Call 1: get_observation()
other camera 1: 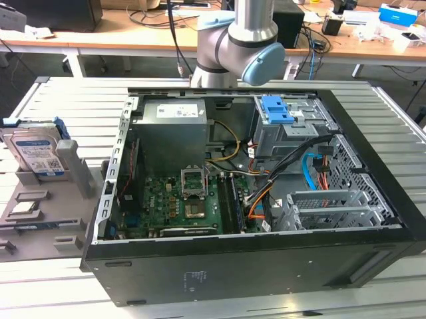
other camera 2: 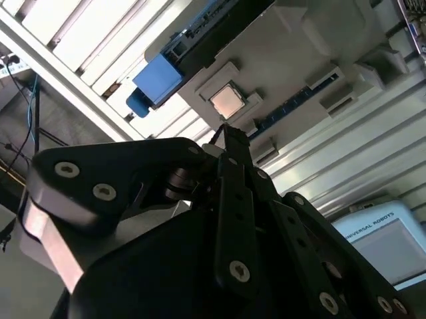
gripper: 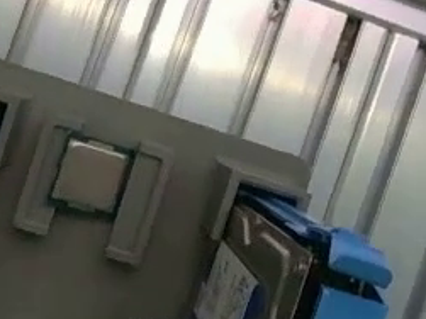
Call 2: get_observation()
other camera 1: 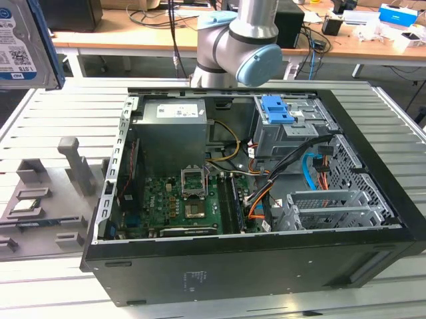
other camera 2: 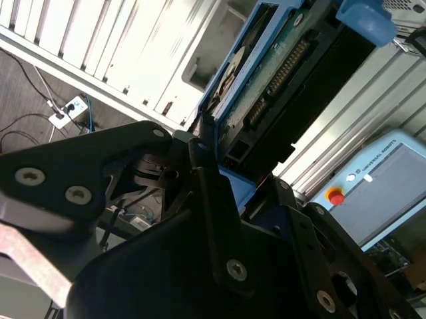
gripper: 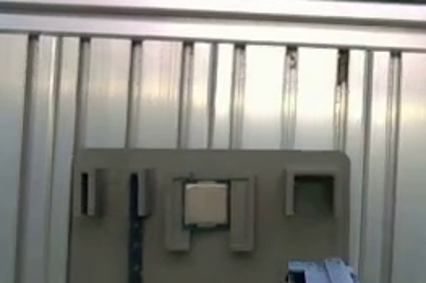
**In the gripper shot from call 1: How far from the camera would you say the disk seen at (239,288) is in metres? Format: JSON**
{"result_m": 0.250}

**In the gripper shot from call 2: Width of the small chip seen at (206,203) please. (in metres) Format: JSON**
{"result_m": 0.032}

